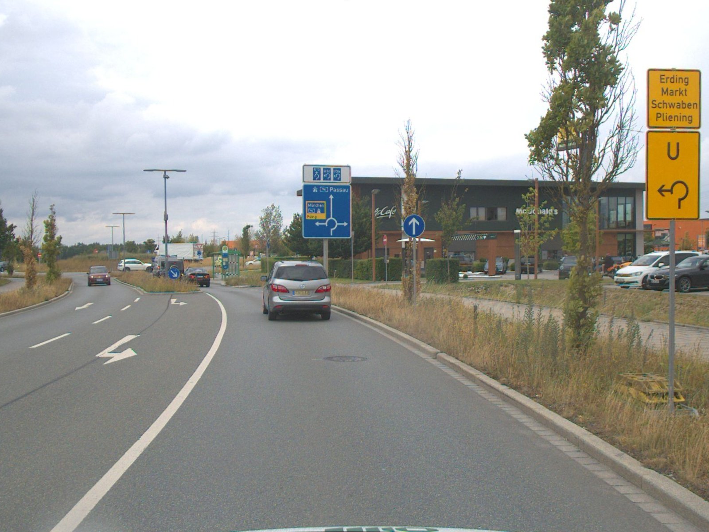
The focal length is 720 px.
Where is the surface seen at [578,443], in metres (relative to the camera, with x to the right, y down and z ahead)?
(1.93, 1.46, 6.21)

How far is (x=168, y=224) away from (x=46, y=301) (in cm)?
1231

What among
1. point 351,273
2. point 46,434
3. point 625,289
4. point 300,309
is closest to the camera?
point 46,434

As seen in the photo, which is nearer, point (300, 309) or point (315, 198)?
point (300, 309)

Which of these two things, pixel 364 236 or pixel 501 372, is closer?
pixel 501 372

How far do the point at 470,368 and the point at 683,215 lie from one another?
356cm

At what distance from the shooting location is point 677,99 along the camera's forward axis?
746 cm

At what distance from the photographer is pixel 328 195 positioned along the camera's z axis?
36040mm

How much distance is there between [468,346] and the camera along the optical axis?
12432mm

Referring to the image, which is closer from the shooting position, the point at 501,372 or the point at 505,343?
the point at 501,372

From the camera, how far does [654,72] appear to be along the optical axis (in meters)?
7.45

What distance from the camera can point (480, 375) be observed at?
9.49 m

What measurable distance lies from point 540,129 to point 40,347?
10237mm

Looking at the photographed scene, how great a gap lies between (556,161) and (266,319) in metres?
12.4

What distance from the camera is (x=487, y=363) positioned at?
32.3 ft

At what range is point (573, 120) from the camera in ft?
32.1

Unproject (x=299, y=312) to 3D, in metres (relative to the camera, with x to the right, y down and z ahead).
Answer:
(-1.50, 1.21, 19.56)

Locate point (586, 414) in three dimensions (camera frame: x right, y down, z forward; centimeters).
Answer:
(221, 135, 687)

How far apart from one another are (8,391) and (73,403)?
1.33 m

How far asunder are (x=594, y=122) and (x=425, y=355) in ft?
15.2

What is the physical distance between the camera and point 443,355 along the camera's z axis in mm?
11284

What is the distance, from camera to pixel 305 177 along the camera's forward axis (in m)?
35.7

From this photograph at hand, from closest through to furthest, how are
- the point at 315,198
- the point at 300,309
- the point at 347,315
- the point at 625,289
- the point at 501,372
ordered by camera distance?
1. the point at 501,372
2. the point at 300,309
3. the point at 347,315
4. the point at 625,289
5. the point at 315,198
